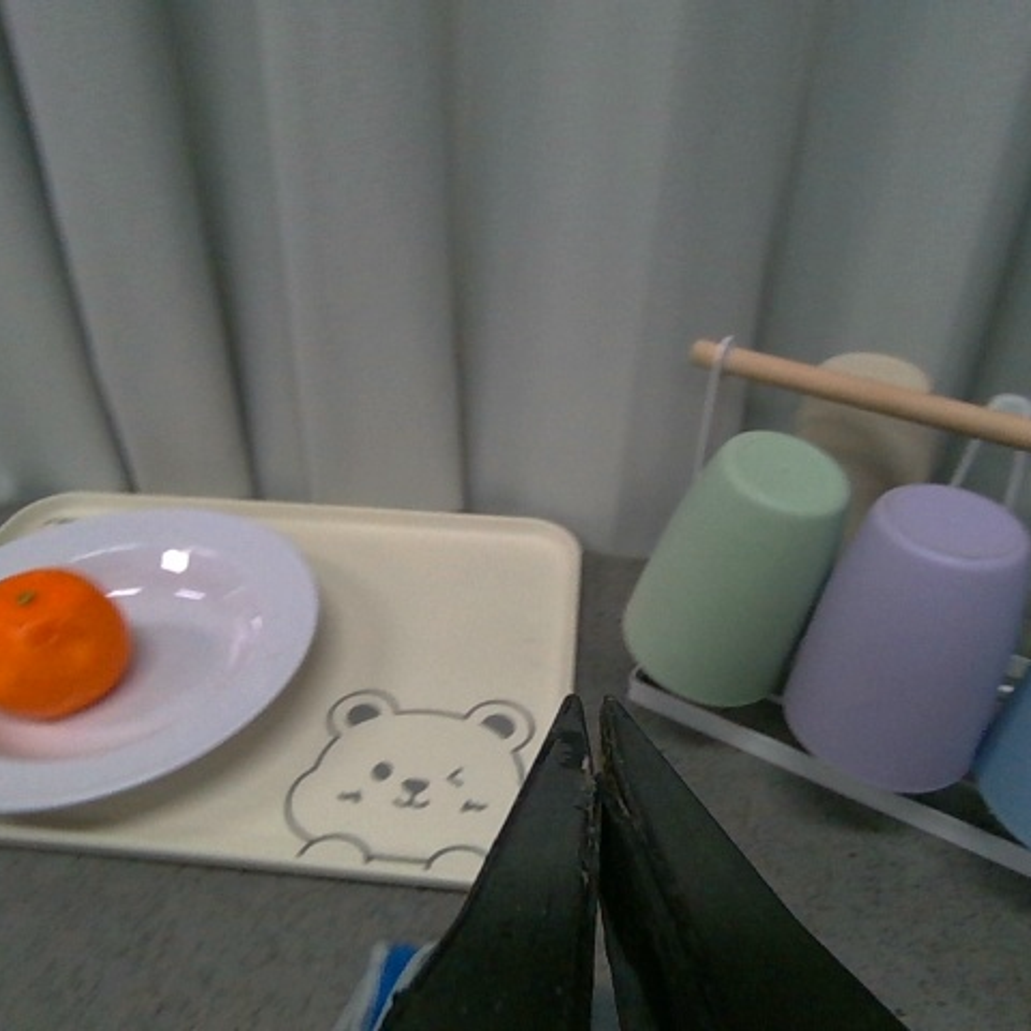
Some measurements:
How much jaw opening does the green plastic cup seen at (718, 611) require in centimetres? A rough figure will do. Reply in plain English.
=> 6 cm
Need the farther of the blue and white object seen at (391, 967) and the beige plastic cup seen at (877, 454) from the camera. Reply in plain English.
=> The beige plastic cup, it's more distant.
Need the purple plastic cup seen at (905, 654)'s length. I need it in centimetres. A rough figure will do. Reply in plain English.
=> It's 12 cm long.
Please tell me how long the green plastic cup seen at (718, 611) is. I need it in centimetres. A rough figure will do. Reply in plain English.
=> 12 cm or so.
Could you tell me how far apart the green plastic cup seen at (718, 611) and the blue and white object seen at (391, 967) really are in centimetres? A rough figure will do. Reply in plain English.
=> roughly 18 cm
